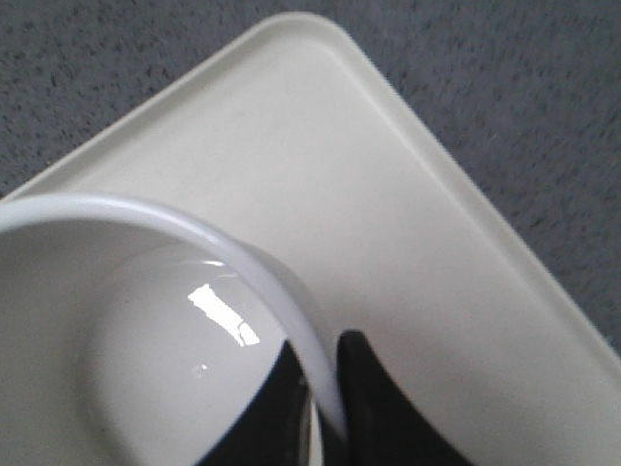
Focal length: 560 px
**Question:** What's the depth of pixel (507, 456) in this frame, in centimetres? Roughly is fine. Leave out the unit.
**Answer:** 26

**Question:** how much behind pixel (147, 340) is pixel (192, 6)
Report lengths in centimetres. Roughly is fine. Leave out the unit.
**Answer:** 12

**Question:** is pixel (549, 402) closer than 10 cm to the camera
**Answer:** No.

**Question:** From where this photo was taken, how far away is pixel (459, 294), in centimetres? Roughly is fine. Leave out the unit.
**Answer:** 28

**Question:** Distance of pixel (299, 102) from the lens, in centimetres? Roughly is fine. Leave out the unit.
**Answer:** 30

**Question:** Let me know the depth of pixel (233, 52). Report lengths in centimetres. Roughly is fine. Leave out the unit.
**Answer:** 29

